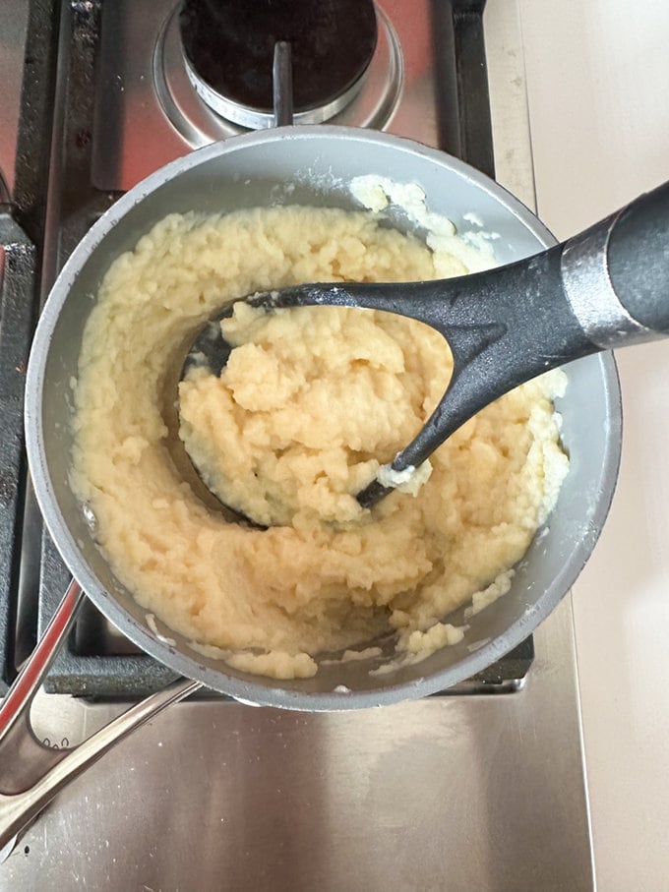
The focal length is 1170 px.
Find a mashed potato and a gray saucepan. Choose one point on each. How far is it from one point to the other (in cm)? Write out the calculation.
Mashed potato: at (296, 447), depth ~ 44.5 cm
Gray saucepan: at (316, 185), depth ~ 42.2 cm
Offset across the image ~ 9.5 cm
Depth offset = 44.5 - 42.2 = 2.3 cm
Straight-line distance = sqrt(offset across the image**2 + depth offset**2) = sqrt(9.5**2 + 2.3**2) = 9.8 cm
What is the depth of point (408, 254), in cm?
44.8
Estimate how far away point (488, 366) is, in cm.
37.7
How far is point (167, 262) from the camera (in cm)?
42.5
